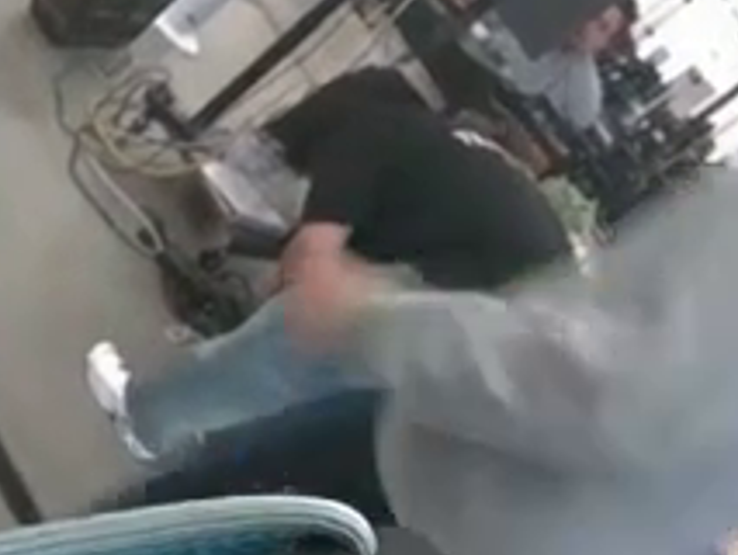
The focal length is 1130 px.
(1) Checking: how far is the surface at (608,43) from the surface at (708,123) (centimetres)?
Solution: roughly 47.0 cm
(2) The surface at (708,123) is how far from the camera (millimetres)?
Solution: Somewhere near 3768 mm.
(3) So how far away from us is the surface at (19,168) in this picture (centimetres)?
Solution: It's roughly 286.0 cm from the lens.
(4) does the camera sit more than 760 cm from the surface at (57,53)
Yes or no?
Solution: No.
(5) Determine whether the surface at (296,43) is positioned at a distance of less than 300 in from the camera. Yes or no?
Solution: Yes.
